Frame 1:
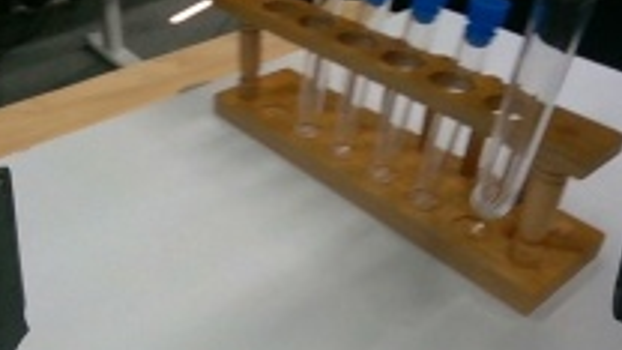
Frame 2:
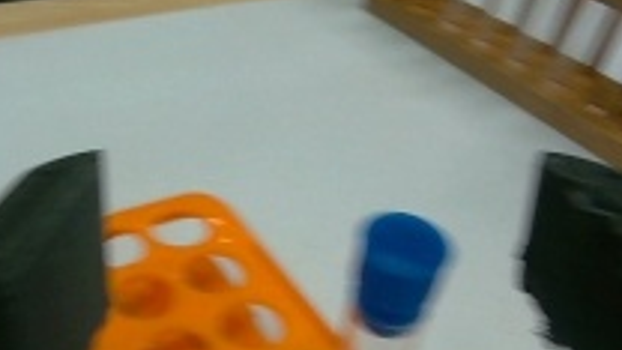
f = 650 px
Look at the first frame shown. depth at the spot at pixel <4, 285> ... 0.082 m
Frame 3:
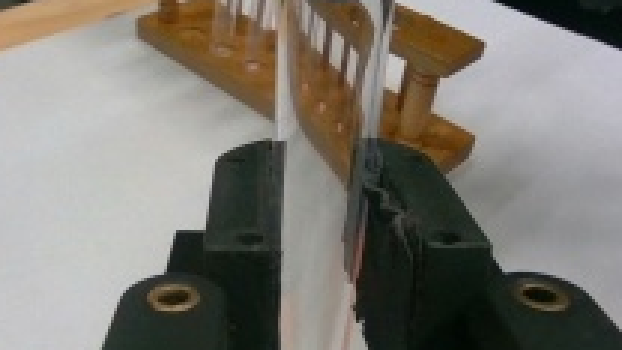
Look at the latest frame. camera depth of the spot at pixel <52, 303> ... 0.273 m
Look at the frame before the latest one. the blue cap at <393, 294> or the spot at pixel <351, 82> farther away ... the spot at pixel <351, 82>
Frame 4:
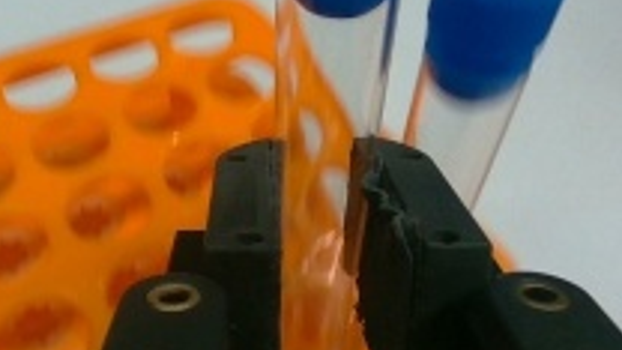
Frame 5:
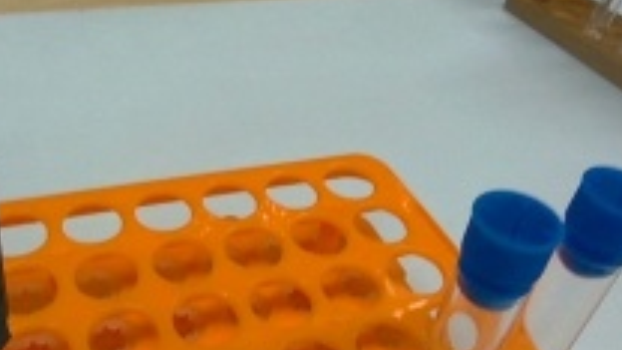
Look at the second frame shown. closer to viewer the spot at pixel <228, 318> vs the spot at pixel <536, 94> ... the spot at pixel <228, 318>
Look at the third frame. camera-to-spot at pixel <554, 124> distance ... 0.436 m
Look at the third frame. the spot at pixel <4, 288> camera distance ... 0.276 m
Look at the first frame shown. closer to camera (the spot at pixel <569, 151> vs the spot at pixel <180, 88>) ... the spot at pixel <569, 151>
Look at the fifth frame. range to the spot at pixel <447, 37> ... 0.465 m
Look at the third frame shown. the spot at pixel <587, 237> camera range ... 0.352 m
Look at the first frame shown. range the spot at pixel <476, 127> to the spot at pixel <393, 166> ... 0.090 m
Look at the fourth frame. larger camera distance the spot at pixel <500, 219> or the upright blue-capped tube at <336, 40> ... the spot at pixel <500, 219>
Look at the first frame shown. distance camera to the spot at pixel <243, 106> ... 0.423 m
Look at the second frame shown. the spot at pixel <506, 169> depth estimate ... 0.359 m
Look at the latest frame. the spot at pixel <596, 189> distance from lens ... 0.135 m
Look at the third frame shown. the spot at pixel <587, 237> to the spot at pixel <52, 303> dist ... 0.269 m
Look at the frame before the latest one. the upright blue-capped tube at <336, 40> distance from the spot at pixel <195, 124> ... 0.090 m
